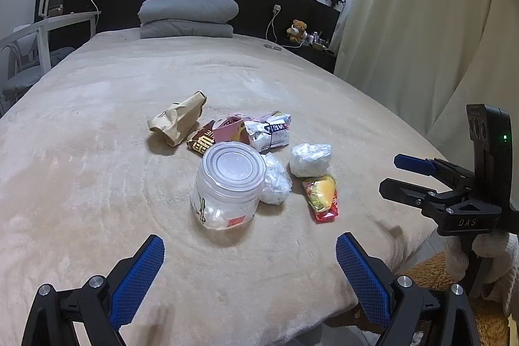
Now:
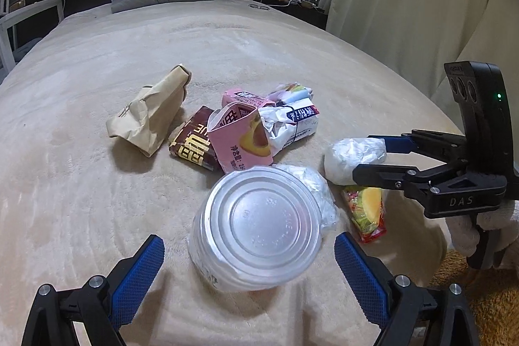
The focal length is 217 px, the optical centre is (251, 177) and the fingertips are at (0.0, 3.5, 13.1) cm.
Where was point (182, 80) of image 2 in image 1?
[201, 101]
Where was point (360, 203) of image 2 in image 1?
[315, 190]
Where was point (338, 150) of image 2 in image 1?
[295, 149]
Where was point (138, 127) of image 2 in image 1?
[170, 125]
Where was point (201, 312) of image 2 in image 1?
[191, 238]
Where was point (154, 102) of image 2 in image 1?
[182, 112]
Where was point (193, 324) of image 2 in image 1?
[184, 245]
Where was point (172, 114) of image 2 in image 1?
[191, 123]
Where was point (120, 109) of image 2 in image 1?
[158, 114]
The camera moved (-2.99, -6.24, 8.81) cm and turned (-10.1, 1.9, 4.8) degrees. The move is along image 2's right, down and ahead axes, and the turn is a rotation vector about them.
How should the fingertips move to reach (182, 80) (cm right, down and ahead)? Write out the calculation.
In image 1: (201, 101)
Lens distortion: too large to triangulate
Depth ≈ 17.5 cm
Right of the camera ≈ -6.2 cm
Down from the camera ≈ -8.8 cm
Offset = (right, down, depth) − fingertips = (-6.2, -8.8, 17.5) − (0.0, 3.5, 13.1) = (-6.2, -12.3, 4.4) cm
If I closed now, would that point be between the fingertips? no
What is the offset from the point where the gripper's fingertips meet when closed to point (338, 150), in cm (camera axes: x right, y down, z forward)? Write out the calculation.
In image 1: (295, 149)
Lens distortion: too large to triangulate
Depth ≈ 16.8 cm
Right of the camera ≈ 7.2 cm
Down from the camera ≈ -2.3 cm
Offset = (right, down, depth) − fingertips = (7.2, -2.3, 16.8) − (0.0, 3.5, 13.1) = (7.2, -5.8, 3.7) cm
If I closed now, would that point be between the fingertips? no
